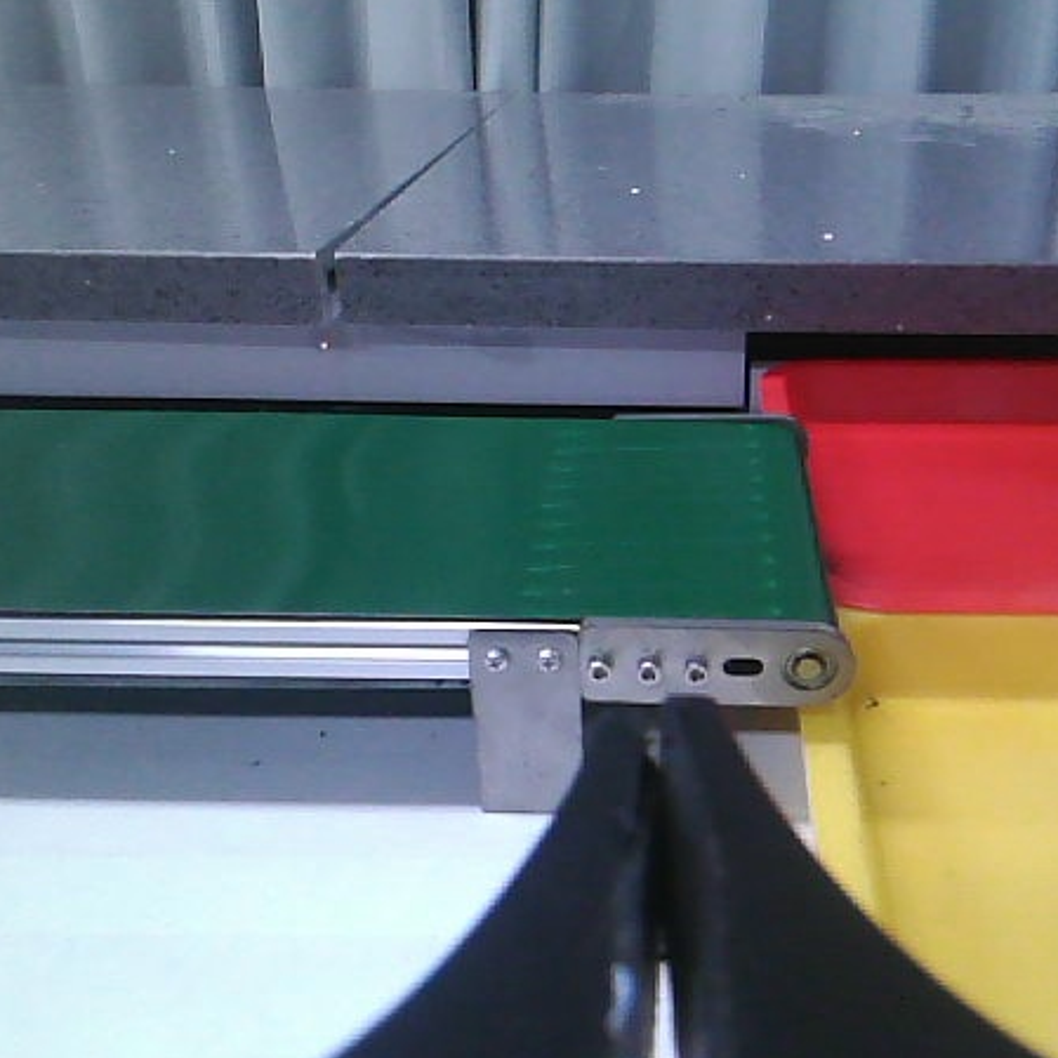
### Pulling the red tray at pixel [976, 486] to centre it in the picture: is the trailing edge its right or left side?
right

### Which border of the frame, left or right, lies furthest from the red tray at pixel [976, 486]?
left

